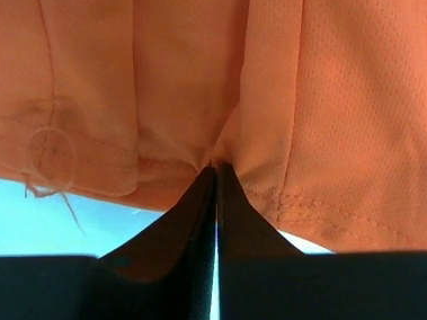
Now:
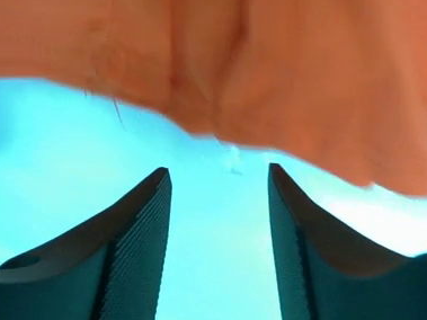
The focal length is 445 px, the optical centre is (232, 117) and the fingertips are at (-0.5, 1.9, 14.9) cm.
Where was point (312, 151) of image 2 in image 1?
[321, 235]
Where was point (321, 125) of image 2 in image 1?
[332, 206]
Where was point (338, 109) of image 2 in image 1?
[354, 189]
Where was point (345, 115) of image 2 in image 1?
[363, 196]
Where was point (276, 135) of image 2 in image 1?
[277, 215]
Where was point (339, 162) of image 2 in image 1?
[354, 249]
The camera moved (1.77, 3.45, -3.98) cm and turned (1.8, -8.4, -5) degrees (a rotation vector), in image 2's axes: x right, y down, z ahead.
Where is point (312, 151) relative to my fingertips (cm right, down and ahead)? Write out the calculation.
Match in image 1: (321, 235)
Lens distortion: small
Without the rotation = (321, 235) rotated by (-1.8, 8.4, 5) degrees = (381, 266)
Shift in y = 266 - 151 = 115 px
Pixels from centre = 266 - 117 = 149 px
Depth = (focal length * move down - pixels from centre * move ahead) / shift = (445 * 3.45 - 149 * (-3.98)) / 115 = (1535.25 - (-593.02)) / 115 = 2128.27 / 115 = 18.5 cm
Right of the camera = (x - centre x) * depth / focal length = (312 - 232) * 18.5 / 445 = 3.3 cm
Down from the camera = (y - centre y) * depth / focal length = (151 - 117) * 18.5 / 445 = 1.4 cm
From the fingertips = (right, down, depth) - fingertips = (3.3, 1.4, 18.5) - (-0.5, 1.9, 14.9) = (3.8, -0.5, 3.6) cm
Between the fingers? no
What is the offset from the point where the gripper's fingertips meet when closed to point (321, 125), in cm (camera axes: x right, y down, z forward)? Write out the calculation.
Match in image 1: (332, 206)
Lens distortion: small
Without the rotation = (332, 206) rotated by (-1.8, 8.4, 5) degrees = (395, 237)
Shift in y = 237 - 125 = 112 px
Pixels from centre = 237 - 117 = 120 px
Depth = (focal length * move down - pixels from centre * move ahead) / shift = (445 * 3.45 - 120 * (-3.98)) / 112 = (1535.25 - (-477.6)) / 112 = 2012.85 / 112 = 18.0 cm
Right of the camera = (x - centre x) * depth / focal length = (321 - 232) * 18.0 / 445 = 3.6 cm
Down from the camera = (y - centre y) * depth / focal length = (125 - 117) * 18.0 / 445 = 0.3 cm
From the fingertips = (right, down, depth) - fingertips = (3.6, 0.3, 18.0) - (-0.5, 1.9, 14.9) = (4.1, -1.6, 3.1) cm
Between the fingers? no
